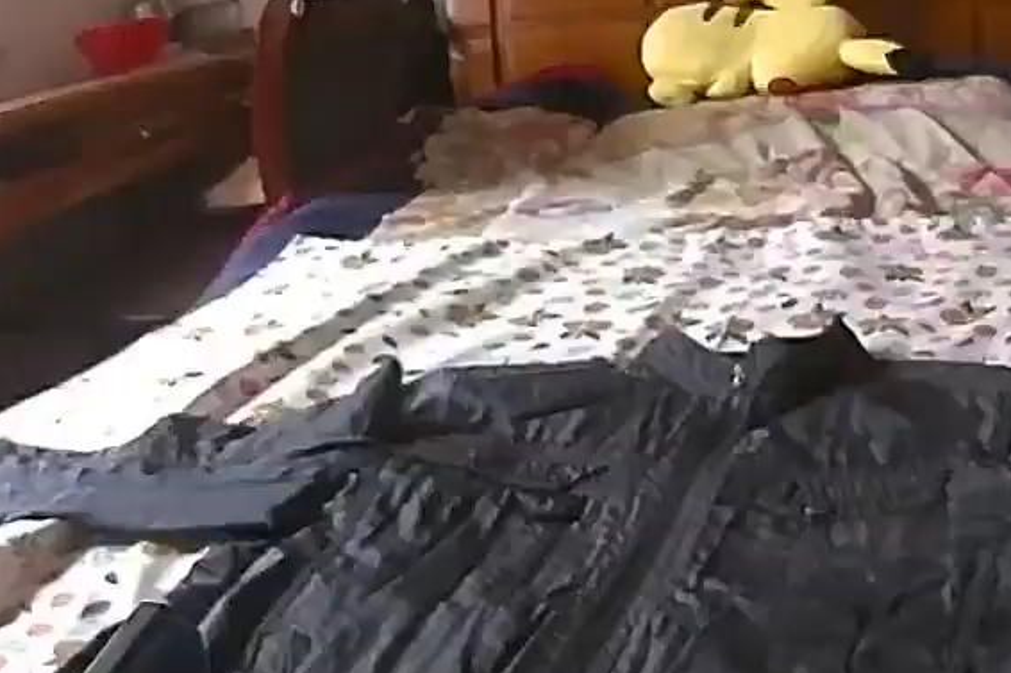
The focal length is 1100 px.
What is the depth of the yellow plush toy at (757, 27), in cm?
200.8
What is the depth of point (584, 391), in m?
0.83
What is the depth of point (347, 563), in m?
0.62
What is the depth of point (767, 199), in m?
1.48
